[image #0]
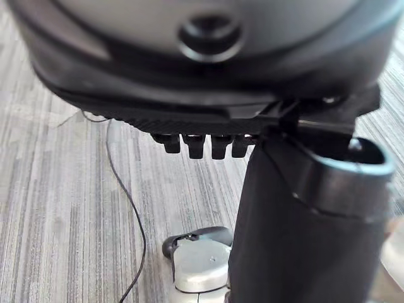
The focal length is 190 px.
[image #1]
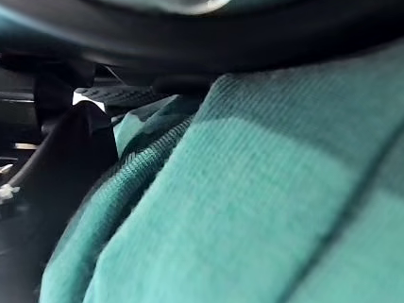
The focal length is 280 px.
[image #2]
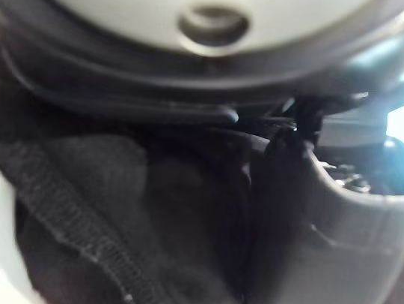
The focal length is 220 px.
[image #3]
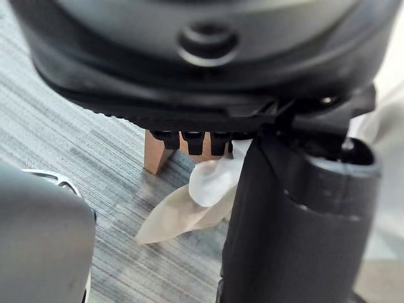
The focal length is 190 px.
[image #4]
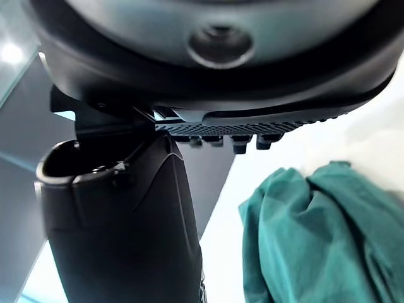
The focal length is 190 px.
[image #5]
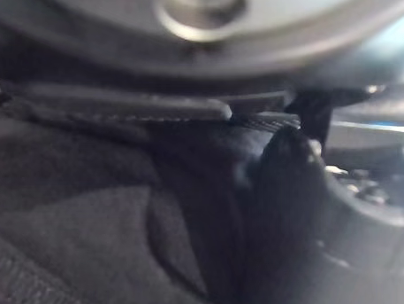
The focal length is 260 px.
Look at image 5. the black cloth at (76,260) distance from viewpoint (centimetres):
9.4
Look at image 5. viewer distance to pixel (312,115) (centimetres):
6.3
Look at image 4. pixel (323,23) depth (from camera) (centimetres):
4.2
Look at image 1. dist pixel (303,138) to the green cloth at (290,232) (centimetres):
1.6
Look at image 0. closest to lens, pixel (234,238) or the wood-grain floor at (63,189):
pixel (234,238)
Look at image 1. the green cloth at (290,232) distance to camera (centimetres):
4.9
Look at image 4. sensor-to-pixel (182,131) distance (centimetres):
8.8
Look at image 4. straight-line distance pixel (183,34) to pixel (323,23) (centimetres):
3.1
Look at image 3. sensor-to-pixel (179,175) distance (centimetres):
69.1
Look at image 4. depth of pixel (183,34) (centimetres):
4.5
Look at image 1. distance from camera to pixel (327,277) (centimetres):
4.7
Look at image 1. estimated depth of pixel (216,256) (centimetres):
5.0
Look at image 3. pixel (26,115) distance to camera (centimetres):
61.2
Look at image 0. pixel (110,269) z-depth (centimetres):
56.7
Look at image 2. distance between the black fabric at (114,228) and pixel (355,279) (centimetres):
6.6
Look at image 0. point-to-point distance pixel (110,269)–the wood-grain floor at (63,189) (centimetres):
32.9
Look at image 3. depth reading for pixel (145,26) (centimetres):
4.5
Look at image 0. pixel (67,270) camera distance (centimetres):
57.0
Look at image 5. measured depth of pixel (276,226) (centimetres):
7.3
